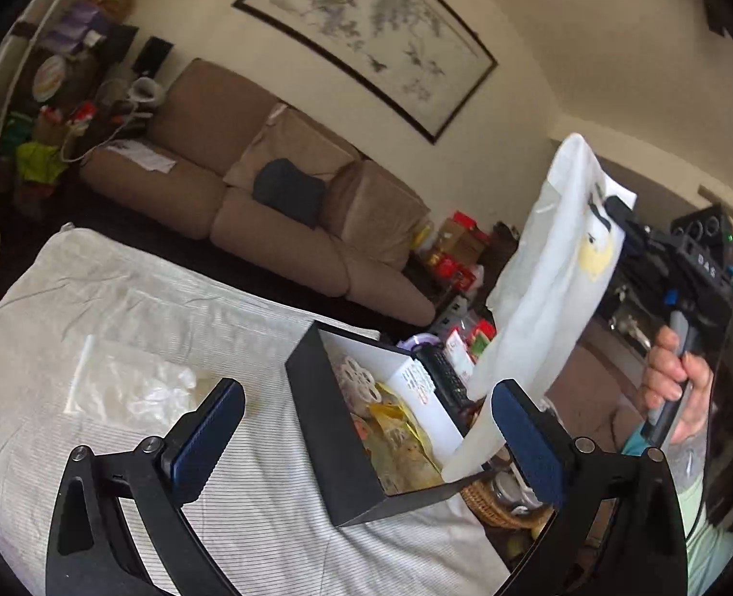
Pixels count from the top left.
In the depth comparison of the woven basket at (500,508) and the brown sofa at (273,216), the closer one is the woven basket.
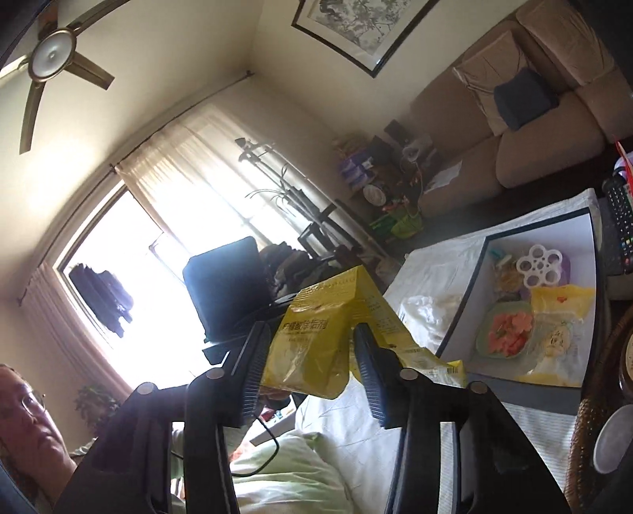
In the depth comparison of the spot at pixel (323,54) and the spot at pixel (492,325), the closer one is the spot at pixel (492,325).
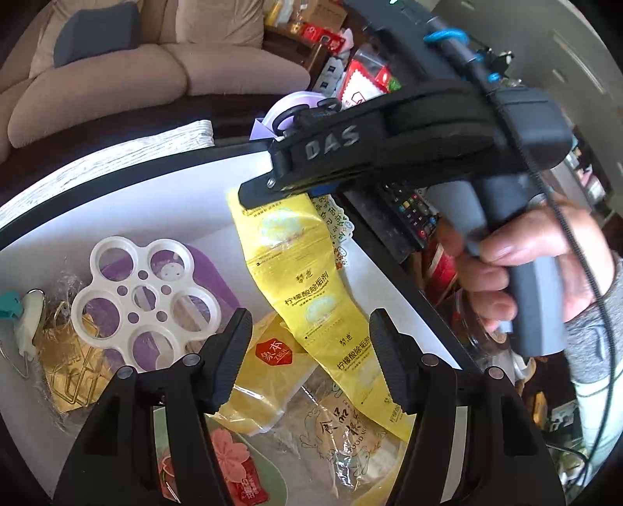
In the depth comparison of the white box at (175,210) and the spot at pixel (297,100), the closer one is the white box at (175,210).
